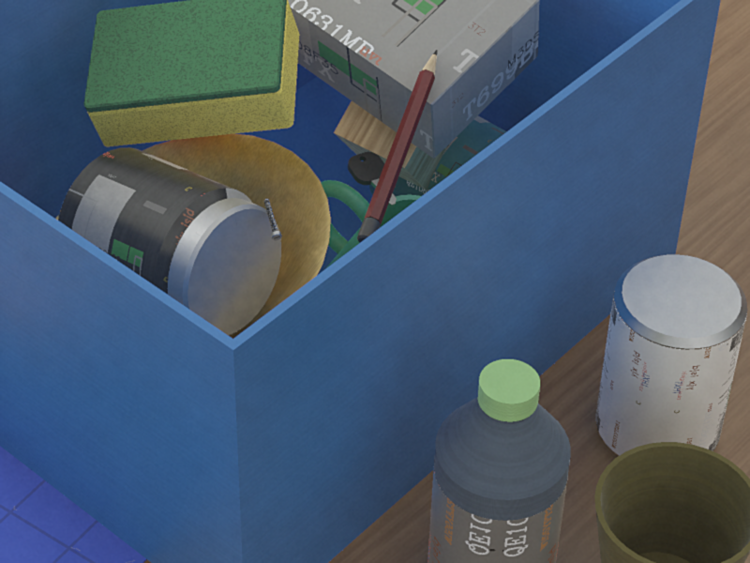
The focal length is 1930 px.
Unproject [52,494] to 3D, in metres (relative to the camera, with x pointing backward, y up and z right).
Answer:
(-1.101, -0.121, -0.184)

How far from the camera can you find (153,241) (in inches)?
39.97

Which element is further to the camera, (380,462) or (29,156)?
(29,156)

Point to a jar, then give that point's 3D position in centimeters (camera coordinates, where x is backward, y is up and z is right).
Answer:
(178,234), at (-101.3, 2.5, -10.3)

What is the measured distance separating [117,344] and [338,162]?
1.260ft

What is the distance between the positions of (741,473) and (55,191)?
1.522 ft

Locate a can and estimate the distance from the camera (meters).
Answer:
[669, 354], 1.053 meters

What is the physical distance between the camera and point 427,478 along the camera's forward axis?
3.664 feet

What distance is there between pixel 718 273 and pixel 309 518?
269 millimetres

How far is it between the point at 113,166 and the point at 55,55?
126mm

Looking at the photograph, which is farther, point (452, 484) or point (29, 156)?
point (29, 156)

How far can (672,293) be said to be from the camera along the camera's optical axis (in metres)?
1.073

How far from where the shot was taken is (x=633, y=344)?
1064mm

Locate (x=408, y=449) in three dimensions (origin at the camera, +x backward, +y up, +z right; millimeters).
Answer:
(-1080, -94, 19)

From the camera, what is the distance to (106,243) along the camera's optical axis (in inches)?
40.72

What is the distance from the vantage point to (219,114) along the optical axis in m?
1.070

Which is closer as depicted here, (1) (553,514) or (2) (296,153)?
(1) (553,514)

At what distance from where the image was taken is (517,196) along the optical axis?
1032 millimetres

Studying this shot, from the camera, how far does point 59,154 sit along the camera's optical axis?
3.921 ft
